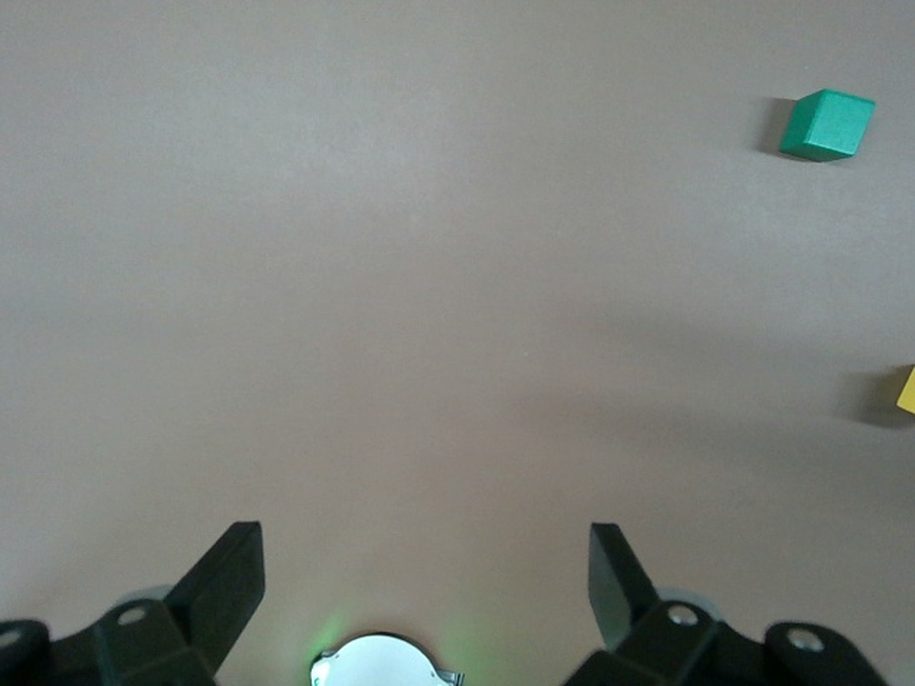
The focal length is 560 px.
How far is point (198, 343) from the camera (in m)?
0.65
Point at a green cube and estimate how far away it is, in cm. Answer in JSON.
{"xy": [827, 125], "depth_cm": 50.4}
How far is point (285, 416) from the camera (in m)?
0.66
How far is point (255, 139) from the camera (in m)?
0.59
